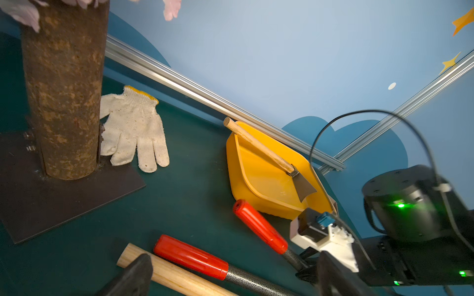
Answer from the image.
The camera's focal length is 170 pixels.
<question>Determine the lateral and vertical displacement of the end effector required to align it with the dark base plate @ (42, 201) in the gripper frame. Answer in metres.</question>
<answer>It's 0.223 m to the left and 0.038 m down in the gripper's frame.</answer>
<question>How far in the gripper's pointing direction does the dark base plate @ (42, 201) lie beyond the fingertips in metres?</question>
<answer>About 0.089 m.</answer>
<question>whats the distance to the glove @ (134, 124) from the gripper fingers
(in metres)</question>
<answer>About 0.324 m.</answer>
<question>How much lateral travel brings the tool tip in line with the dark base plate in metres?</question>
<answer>0.223 m to the left, more or less.</answer>
